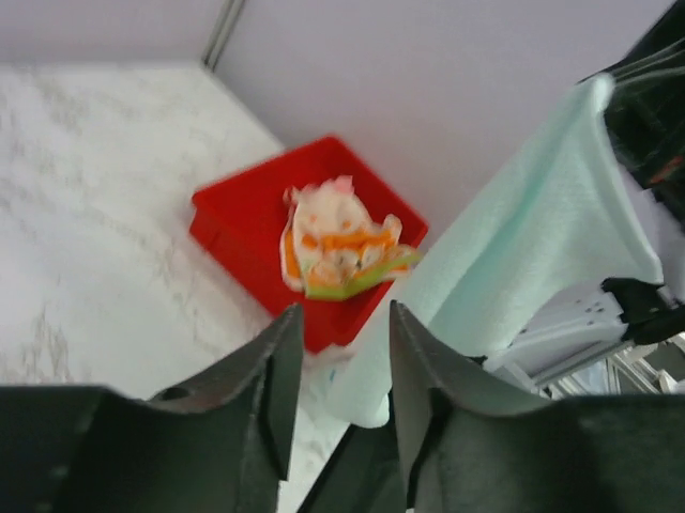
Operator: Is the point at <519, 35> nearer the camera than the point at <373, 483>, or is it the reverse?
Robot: The point at <373, 483>
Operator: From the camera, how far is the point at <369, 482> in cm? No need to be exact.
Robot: Around 53 cm
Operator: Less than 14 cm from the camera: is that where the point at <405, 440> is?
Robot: Yes
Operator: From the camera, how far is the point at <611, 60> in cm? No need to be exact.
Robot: Around 66 cm
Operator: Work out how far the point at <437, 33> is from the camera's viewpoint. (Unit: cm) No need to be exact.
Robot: Around 74 cm
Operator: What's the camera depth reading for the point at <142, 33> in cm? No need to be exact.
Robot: Around 75 cm
